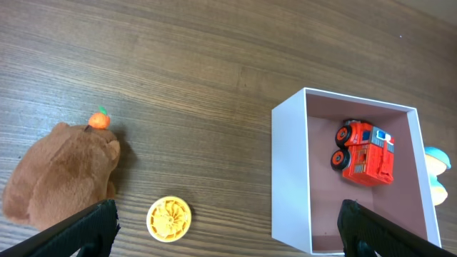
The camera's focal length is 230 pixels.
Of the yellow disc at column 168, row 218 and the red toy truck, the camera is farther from the red toy truck.
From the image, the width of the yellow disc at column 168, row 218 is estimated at 51 millimeters.
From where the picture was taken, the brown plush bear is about 200 millimeters away.
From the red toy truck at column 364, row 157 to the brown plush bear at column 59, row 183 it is 372 millimeters.
